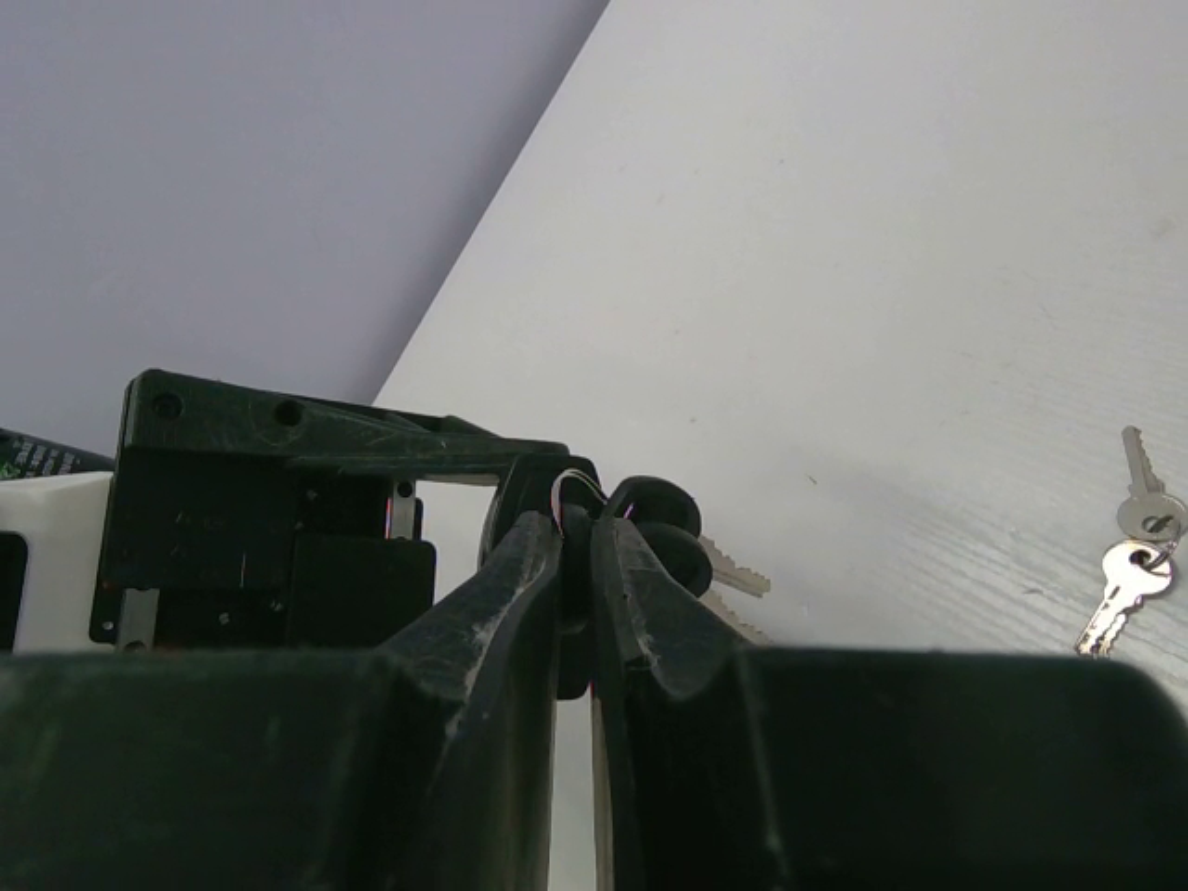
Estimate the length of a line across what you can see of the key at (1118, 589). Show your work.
Physical size ≈ 3.4 cm
Endpoints: (1086, 625), (1155, 550)
Size in the image = √((1155 - 1086)² + (625 - 550)²) = 102 px
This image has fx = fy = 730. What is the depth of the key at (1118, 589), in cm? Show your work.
Distance from the camera = focal length × physical size / size in the image = 730 × 3.4 / 102 = 24.3 cm
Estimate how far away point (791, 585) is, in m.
0.336
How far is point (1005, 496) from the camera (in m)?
0.285
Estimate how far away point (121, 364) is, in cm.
65.7
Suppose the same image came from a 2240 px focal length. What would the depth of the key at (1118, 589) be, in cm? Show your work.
Distance from the camera = focal length × physical size / size in the image = 2240 × 3.4 / 102 = 74.7 cm
